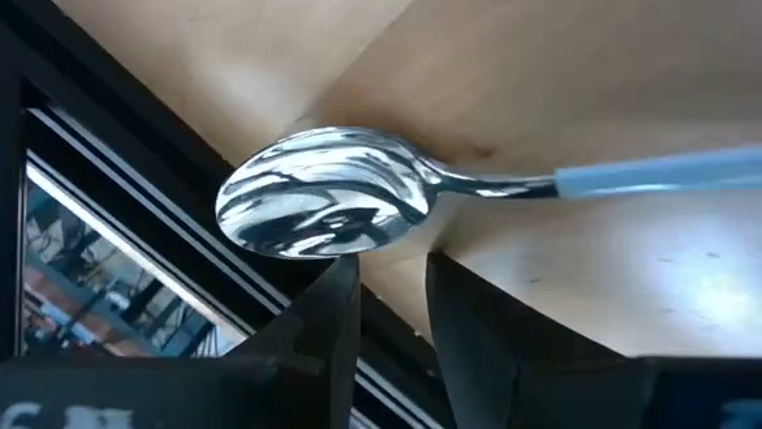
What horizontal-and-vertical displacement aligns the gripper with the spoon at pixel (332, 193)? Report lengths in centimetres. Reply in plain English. Jog 1.3 centimeters left and 2.6 centimeters up.
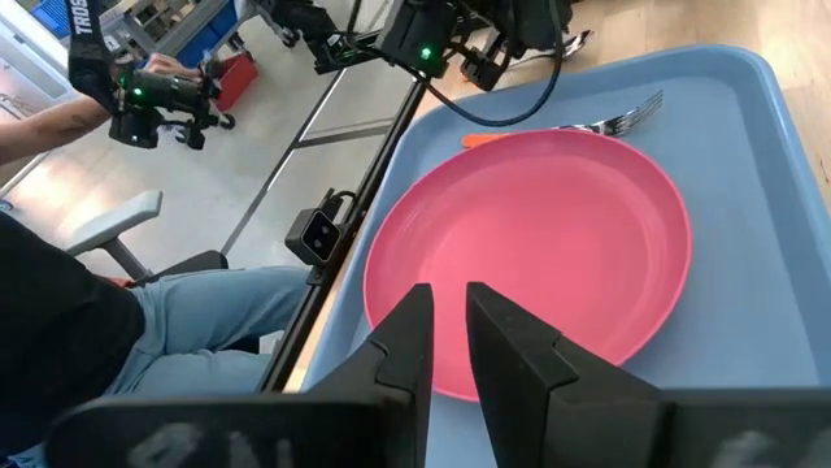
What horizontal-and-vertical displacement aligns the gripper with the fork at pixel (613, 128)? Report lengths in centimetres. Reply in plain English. Jog 17.1 centimeters right and 1.3 centimeters up.
